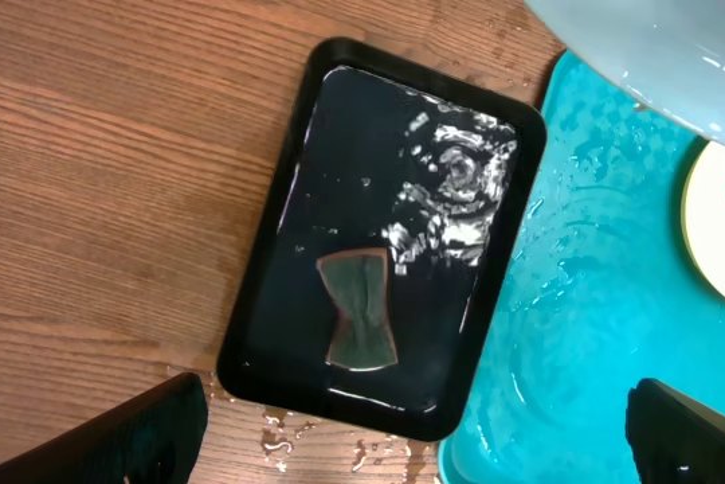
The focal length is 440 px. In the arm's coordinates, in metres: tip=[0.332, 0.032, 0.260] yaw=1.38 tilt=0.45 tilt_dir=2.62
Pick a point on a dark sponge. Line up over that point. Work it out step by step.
Dark sponge: at (359, 311)
Going straight down, the gripper lands at: (367, 278)
Gap right in the picture: about -0.005 m
Gap up in the picture: about -0.025 m
Picture right, in the arm's axes = (cos(yaw), sin(yaw)) = (cos(1.38), sin(1.38)) = (0.190, 0.982)
Picture up, in the arm's axes = (-sin(yaw), cos(yaw)) = (-0.982, 0.190)
Move = gap right * picture right + gap up * picture up = -0.005 * (0.190, 0.982) + (-0.025) * (-0.982, 0.190) = (0.024, -0.010) m
New position = tip + move = (0.332, 0.032) + (0.024, -0.010) = (0.356, 0.022) m
Length of the move = sqrt(0.024^2 + (-0.010)^2) = 0.026 m
Lined up before moving (within 0.02 m)? 0.026 >= 0.02, so no
